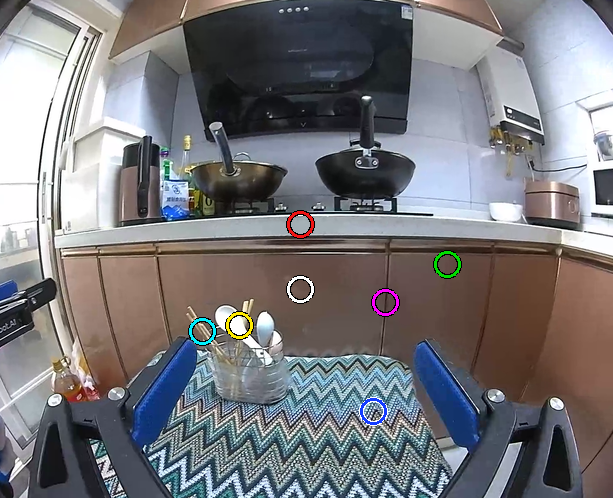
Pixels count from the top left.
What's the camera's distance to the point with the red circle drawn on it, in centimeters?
53.7 centimeters
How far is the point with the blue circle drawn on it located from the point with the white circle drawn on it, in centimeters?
30.2 centimeters
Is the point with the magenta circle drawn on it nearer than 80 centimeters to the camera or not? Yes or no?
Yes
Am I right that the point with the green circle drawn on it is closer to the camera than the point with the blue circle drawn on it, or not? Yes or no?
No
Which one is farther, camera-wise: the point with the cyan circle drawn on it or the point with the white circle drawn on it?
The point with the white circle drawn on it
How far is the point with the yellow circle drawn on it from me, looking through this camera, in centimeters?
43.4 centimeters
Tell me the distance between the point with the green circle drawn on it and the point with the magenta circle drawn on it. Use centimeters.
17.5 centimeters
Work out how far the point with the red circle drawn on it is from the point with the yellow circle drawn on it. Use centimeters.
23.9 centimeters
